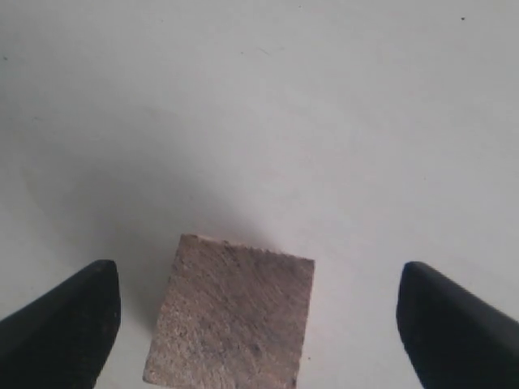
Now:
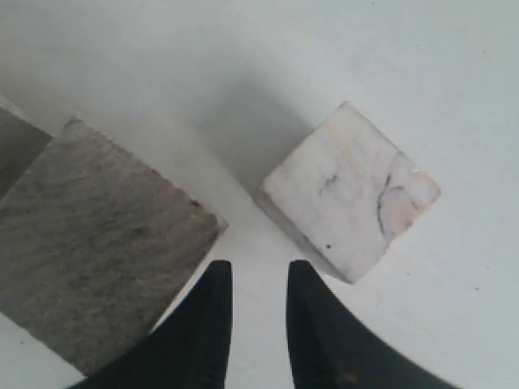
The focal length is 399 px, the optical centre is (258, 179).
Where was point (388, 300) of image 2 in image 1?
out of view
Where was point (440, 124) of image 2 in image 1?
out of view
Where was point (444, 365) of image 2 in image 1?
out of view
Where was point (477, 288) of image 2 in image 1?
out of view
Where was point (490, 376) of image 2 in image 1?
out of view
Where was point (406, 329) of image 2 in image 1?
out of view
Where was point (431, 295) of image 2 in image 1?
out of view
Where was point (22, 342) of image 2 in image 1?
out of view
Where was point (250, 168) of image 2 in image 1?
out of view
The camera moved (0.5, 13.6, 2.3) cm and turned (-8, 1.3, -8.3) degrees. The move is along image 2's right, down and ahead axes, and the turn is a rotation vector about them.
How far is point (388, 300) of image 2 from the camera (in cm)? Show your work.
Same point in image 1: out of view, so can't triangulate
Depth by eye ≈ 15.2 cm
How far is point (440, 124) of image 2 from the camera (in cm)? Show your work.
Same point in image 1: out of view, so can't triangulate
Depth by eye ≈ 16.3 cm
